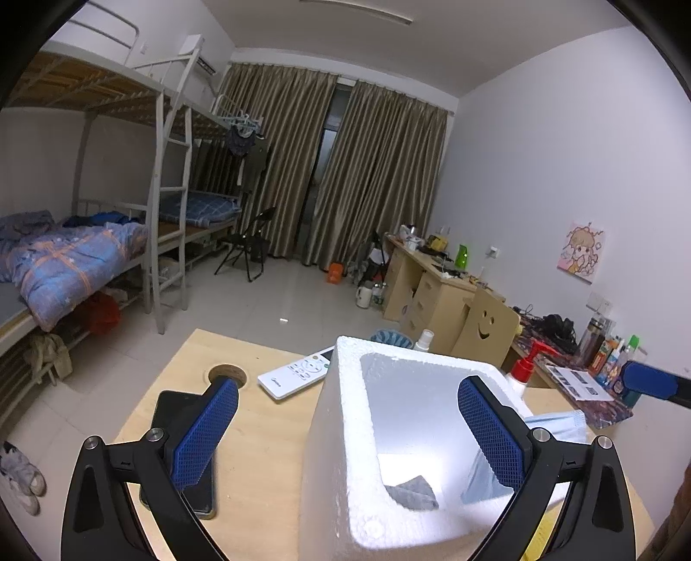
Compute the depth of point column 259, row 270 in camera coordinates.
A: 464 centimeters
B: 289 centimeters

B

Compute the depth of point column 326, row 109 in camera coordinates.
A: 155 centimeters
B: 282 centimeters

B

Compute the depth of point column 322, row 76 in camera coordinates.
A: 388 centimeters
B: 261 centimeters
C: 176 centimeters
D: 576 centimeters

B

